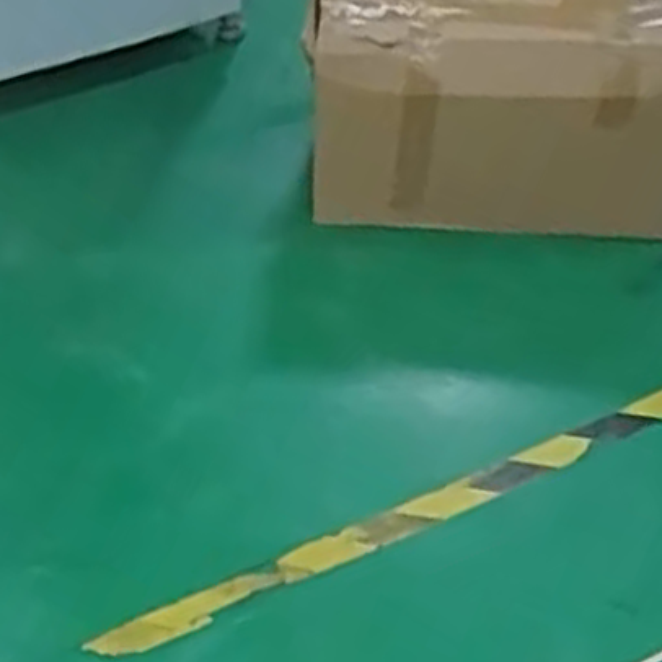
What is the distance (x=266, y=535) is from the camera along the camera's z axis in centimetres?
133.4

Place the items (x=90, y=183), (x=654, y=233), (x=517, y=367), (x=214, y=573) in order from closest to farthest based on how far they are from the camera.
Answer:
(x=214, y=573)
(x=517, y=367)
(x=654, y=233)
(x=90, y=183)

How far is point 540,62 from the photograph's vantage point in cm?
158.8

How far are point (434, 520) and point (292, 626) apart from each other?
0.204 metres

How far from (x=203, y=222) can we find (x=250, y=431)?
0.541 m

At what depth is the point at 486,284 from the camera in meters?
1.600

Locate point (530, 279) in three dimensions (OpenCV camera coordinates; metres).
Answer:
(0.254, -0.064, 1.590)

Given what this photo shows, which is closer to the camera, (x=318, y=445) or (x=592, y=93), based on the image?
(x=318, y=445)

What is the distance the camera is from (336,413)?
1418 mm

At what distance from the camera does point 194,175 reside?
1.981m

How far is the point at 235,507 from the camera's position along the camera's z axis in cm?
135.9

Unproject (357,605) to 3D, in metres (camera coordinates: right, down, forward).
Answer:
(0.029, 0.293, 1.246)

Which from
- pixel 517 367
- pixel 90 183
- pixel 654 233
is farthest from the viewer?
pixel 90 183

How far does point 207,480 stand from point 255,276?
0.412 meters

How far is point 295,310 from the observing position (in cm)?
161.6

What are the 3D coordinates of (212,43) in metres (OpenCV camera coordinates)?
(-0.209, -0.500, 2.086)

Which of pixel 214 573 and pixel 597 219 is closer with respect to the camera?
pixel 214 573

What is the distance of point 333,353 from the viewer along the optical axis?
1.525 metres

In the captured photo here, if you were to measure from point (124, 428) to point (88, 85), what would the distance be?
2.835 ft

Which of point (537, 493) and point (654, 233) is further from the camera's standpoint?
point (654, 233)

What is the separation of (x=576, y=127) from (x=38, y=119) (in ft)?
2.956

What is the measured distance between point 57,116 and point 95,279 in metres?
0.490

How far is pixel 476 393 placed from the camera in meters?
1.466
